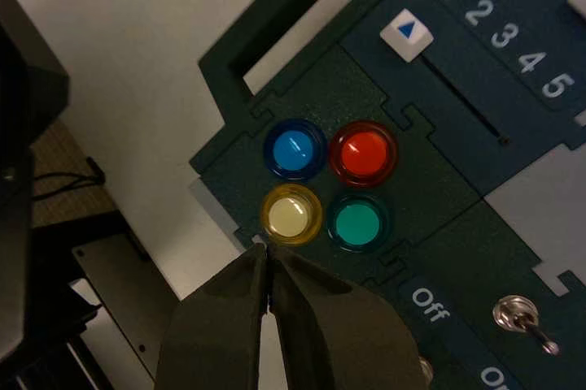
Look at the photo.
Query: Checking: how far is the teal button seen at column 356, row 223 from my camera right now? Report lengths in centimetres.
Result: 16.6 cm
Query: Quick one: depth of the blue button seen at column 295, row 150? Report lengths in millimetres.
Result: 173 mm
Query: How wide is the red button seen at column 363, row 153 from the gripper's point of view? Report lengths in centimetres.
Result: 3.2 cm
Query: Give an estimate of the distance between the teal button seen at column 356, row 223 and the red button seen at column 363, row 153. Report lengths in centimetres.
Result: 3.4 cm
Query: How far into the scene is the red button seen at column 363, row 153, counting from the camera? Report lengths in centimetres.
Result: 16.3 cm
